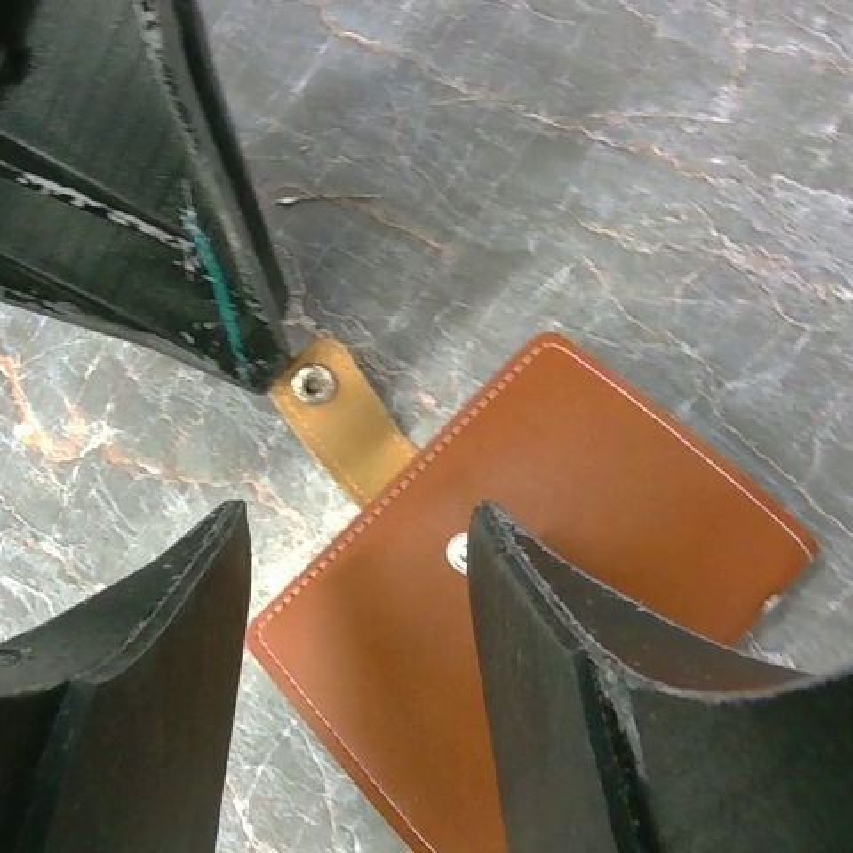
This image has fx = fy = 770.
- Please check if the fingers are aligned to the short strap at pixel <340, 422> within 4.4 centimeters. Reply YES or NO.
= YES
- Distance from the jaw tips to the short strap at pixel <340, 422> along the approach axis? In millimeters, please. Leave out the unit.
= 38
